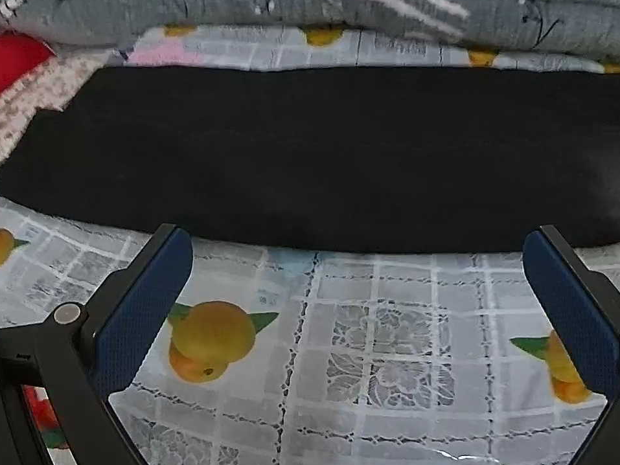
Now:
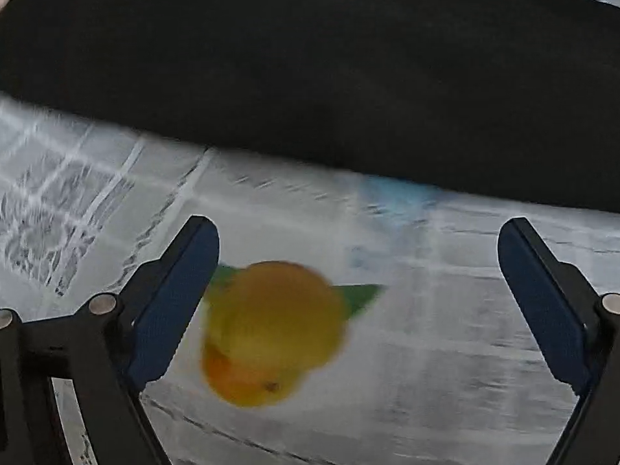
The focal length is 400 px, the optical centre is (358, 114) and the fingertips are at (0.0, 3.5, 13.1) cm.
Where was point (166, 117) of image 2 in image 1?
[148, 218]
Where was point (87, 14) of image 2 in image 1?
[83, 147]
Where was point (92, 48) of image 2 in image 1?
[90, 173]
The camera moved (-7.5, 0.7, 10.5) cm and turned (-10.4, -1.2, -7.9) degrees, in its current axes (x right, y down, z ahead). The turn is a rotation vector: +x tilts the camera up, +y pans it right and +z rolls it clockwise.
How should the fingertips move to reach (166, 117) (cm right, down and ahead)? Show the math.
Same point in image 1: (148, 218)
Lens distortion: too large to triangulate
Depth: about 20.8 cm
Right of the camera: about -10.9 cm
Down from the camera: about 0.2 cm
Offset = (right, down, depth) - fingertips = (-10.9, 0.2, 20.8) - (0.0, 3.5, 13.1) = (-10.9, -3.3, 7.7) cm
Between the fingers? no
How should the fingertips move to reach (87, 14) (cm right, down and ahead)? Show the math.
Same point in image 1: (83, 147)
Lens distortion: too large to triangulate
Depth: about 24.2 cm
Right of the camera: about -20.2 cm
Down from the camera: about -7.5 cm
Offset = (right, down, depth) - fingertips = (-20.2, -7.5, 24.2) - (0.0, 3.5, 13.1) = (-20.2, -11.0, 11.1) cm
Between the fingers? no
